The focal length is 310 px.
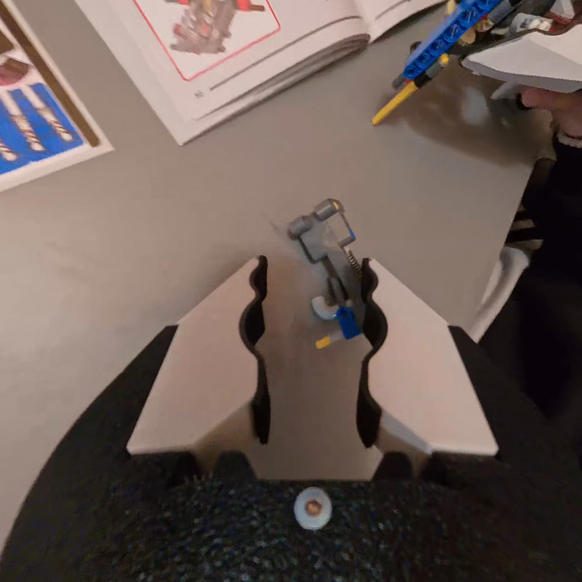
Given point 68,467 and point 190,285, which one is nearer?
point 68,467

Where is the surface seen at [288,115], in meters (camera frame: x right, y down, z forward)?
(-0.001, -0.096, 0.171)

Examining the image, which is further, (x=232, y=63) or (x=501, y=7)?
(x=232, y=63)

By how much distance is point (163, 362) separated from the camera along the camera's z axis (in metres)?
0.084

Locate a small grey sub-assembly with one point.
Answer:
(326, 264)

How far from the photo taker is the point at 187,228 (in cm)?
15.1

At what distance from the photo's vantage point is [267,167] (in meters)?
0.167

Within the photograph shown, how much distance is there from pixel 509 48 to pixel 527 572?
188 mm

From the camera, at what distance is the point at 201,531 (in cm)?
4.8

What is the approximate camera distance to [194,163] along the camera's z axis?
0.152 m

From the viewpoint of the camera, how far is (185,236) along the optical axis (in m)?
0.151

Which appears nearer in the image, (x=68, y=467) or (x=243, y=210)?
(x=68, y=467)

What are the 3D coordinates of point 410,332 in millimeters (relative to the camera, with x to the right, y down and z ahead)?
(35, 12, 89)

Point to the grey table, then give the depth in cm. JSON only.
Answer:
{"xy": [145, 284], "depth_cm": 14.4}

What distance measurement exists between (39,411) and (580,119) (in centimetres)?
34.8

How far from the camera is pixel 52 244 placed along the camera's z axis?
0.429 ft

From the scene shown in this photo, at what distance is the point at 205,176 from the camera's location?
15.4cm

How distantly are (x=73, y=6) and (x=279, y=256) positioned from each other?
0.130 metres

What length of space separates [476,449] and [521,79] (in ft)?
0.579
